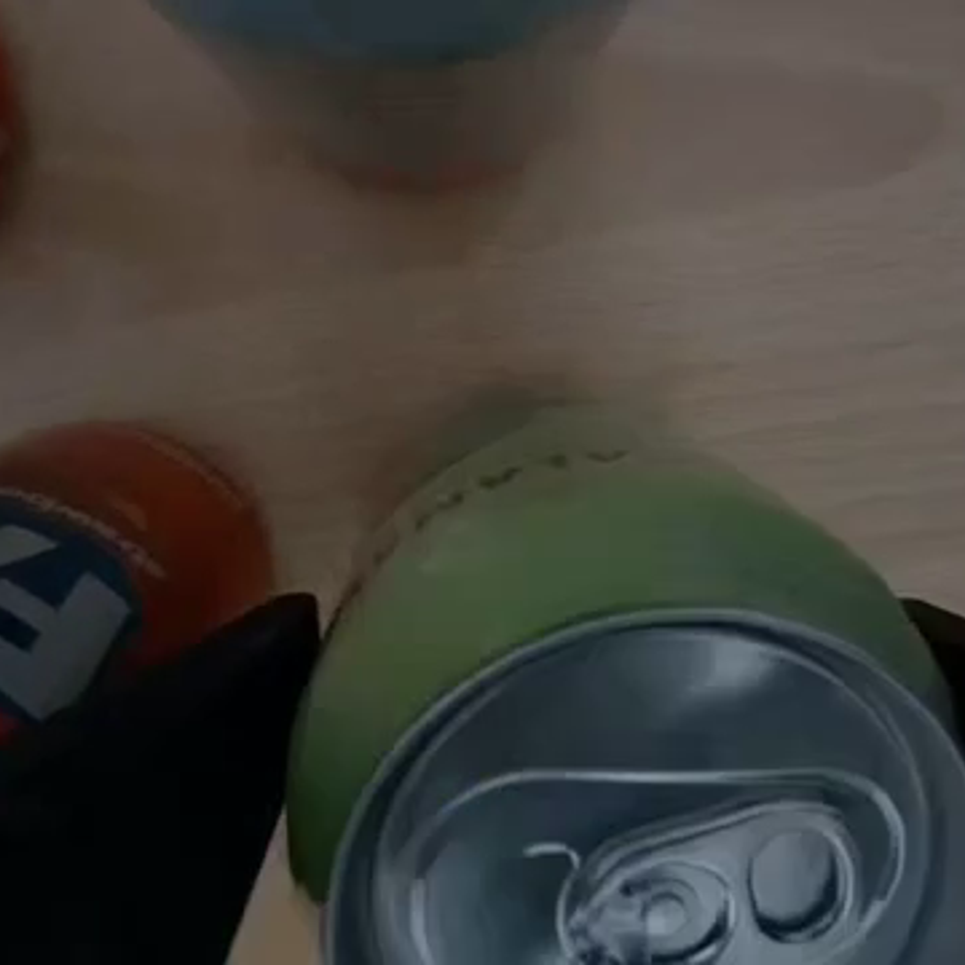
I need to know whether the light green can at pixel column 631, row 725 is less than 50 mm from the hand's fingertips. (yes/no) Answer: Yes.
